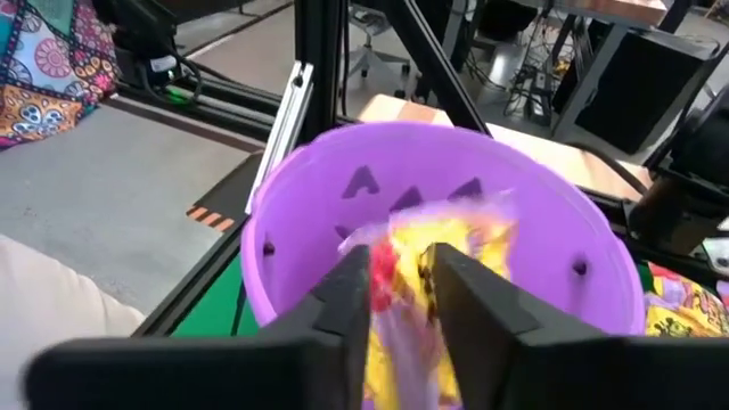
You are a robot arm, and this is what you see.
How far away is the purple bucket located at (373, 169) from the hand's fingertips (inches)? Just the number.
5.5
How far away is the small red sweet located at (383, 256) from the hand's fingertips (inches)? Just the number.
0.4
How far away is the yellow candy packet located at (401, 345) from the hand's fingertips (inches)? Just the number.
1.0
